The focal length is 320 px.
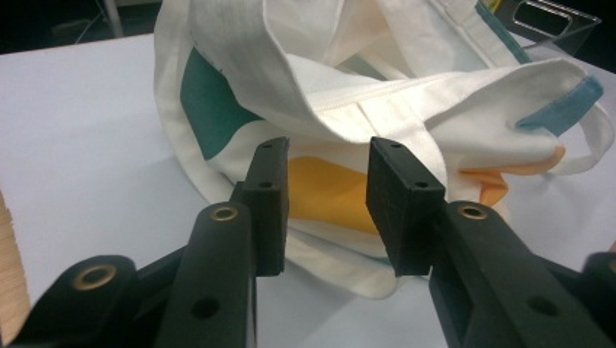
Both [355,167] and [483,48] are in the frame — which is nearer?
[355,167]

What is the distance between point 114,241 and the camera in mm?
208

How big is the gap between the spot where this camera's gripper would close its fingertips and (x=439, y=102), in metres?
0.09

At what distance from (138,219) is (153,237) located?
19mm

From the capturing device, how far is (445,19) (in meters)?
0.30

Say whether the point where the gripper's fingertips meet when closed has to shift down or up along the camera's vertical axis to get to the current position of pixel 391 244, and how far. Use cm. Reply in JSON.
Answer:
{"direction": "down", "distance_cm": 2.5}

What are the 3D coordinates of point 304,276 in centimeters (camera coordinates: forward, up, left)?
(21.1, -6.8, 0.3)

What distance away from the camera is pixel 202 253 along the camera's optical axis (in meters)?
0.06

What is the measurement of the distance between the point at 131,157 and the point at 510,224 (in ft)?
1.08

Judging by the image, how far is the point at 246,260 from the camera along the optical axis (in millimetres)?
61

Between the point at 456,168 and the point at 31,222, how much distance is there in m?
0.29

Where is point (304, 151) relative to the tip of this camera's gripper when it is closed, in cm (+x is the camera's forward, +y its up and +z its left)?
(9.7, 1.0, 0.7)

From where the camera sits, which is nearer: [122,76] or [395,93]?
[395,93]

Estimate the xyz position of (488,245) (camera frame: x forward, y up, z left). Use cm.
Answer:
(6.4, -1.5, -3.7)

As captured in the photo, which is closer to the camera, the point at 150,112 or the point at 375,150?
the point at 375,150

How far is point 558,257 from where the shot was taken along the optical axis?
253 mm

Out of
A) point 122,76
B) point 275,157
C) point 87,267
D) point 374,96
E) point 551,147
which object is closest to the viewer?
point 87,267

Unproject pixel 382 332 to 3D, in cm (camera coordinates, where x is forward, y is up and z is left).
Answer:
(19.3, -9.8, -4.6)

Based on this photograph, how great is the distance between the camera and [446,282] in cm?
7.4

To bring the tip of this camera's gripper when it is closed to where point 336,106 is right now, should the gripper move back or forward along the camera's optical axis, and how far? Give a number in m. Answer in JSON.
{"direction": "forward", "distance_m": 0.049}

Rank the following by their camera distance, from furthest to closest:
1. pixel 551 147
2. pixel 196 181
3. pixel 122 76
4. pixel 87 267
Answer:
pixel 122 76
pixel 196 181
pixel 551 147
pixel 87 267

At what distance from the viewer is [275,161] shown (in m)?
0.10

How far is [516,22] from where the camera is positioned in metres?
0.54

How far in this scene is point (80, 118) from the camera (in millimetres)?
288

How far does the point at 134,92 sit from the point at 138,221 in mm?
172

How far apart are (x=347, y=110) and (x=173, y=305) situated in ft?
0.41
